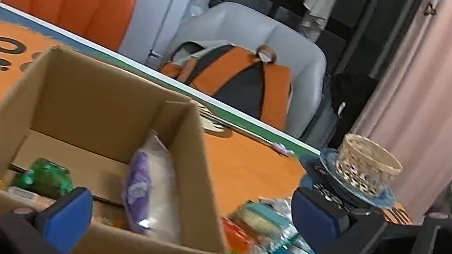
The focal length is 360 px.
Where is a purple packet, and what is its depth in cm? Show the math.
Location: (147, 195)
Edges: (122, 191), (175, 187)
Size in pixels = √((175 − 122)² + (191 − 187)²) = 53 px
True size ≈ 4.4 cm
Depth = focal length × true size / size in pixels = 360 × 4.4 / 53 = 29.9 cm
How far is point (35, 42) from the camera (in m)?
0.58
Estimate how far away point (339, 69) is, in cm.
323.5
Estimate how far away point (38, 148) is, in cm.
33.3
